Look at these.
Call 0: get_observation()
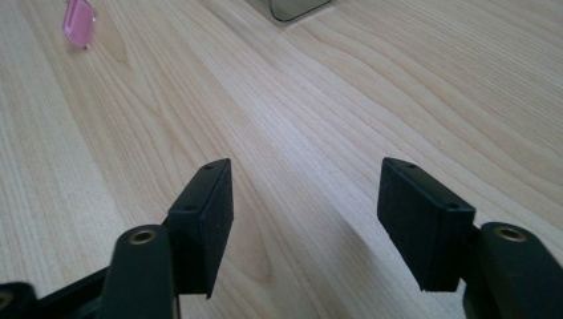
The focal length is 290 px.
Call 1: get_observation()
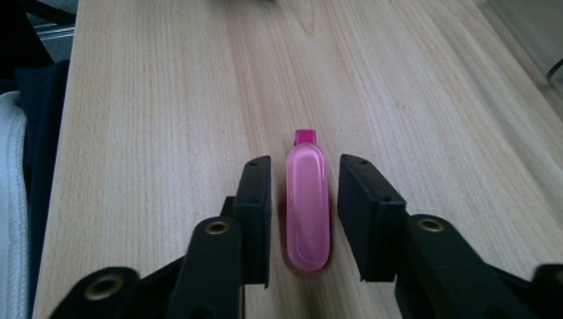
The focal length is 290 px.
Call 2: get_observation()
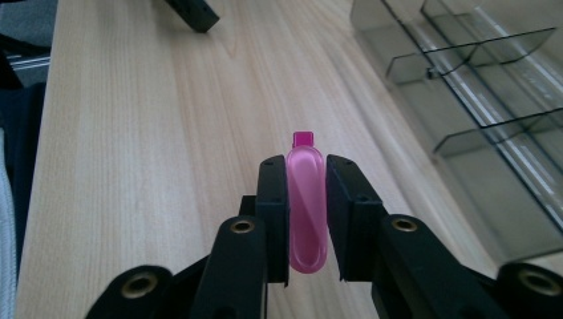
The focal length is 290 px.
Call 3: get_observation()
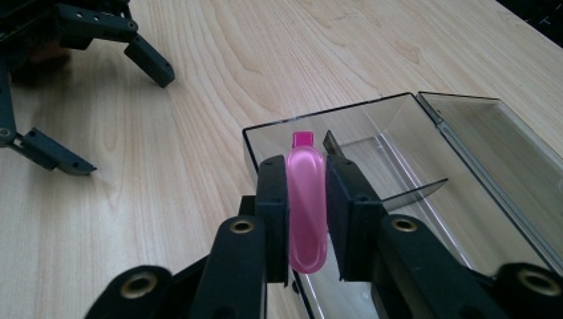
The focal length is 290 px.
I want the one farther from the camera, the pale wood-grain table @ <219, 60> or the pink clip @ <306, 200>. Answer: The pale wood-grain table.
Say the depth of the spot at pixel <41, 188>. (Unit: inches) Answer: About 7.5 inches.
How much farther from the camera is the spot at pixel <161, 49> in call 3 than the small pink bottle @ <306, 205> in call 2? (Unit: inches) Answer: 7.1 inches.
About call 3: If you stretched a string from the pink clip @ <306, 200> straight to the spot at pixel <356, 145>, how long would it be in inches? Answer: About 5.8 inches.
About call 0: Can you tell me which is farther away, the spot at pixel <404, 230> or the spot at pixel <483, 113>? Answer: The spot at pixel <483, 113>.
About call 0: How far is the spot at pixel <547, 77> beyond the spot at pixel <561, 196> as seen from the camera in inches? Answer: About 1.4 inches.
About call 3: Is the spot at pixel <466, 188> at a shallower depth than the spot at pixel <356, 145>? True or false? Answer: True.
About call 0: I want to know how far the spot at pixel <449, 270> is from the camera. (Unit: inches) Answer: About 2.8 inches.
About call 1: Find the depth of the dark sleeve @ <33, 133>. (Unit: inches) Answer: About 6.5 inches.
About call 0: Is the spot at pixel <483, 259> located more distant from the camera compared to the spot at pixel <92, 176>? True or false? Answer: False.
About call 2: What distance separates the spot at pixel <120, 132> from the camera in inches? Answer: About 6.8 inches.
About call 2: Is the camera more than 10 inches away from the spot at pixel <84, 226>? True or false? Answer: False.
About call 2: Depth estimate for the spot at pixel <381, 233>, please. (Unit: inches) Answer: About 2.7 inches.
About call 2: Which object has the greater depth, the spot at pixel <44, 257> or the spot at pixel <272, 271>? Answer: The spot at pixel <44, 257>.
